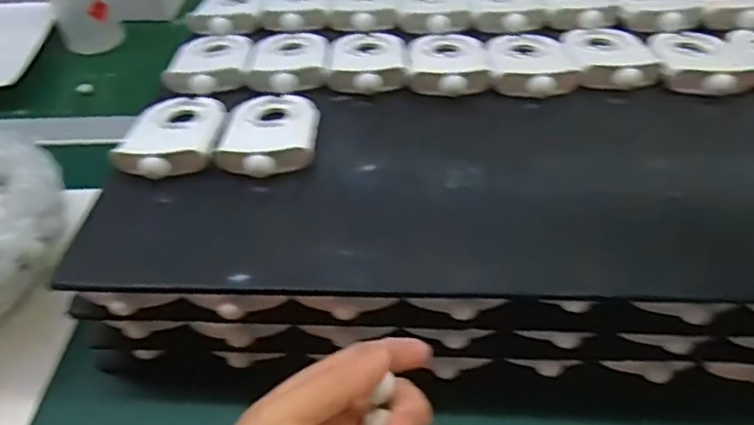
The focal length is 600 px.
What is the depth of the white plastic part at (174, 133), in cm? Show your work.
Edges: (109, 152), (218, 133)
Actual size ≈ 7.3 cm
Size in pixels = √((218 − 109)² + (152 − 133)²) = 111 px
Distance from the camera = focal length × actual size ÷ size in pixels = 600 × 7.3 ÷ 111 = 39.5 cm
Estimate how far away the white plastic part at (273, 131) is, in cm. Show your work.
Edges: (220, 137), (317, 137)
Actual size ≈ 6.4 cm
Size in pixels = 317 − 220 = 97 px
Distance from the camera = focal length × actual size ÷ size in pixels = 600 × 6.4 ÷ 97 = 39.6 cm
